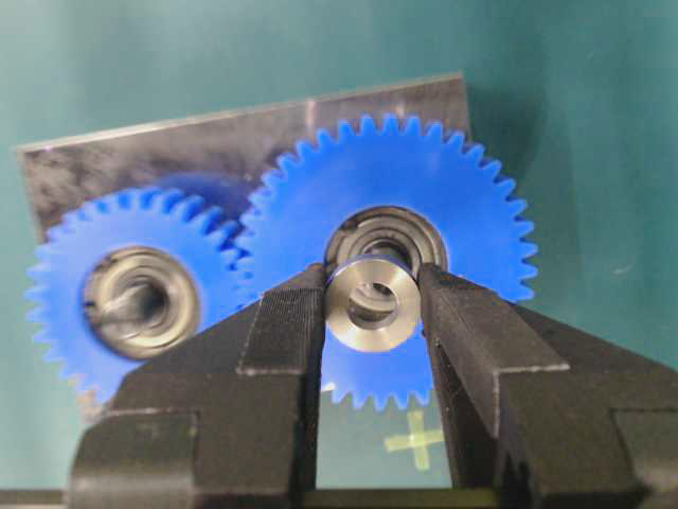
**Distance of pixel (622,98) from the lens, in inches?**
9.6in

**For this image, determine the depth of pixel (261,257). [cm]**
19.0cm

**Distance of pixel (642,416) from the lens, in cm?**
8.3cm

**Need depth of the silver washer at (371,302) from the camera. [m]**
0.171m

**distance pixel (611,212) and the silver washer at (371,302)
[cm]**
13.1cm

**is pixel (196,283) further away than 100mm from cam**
yes

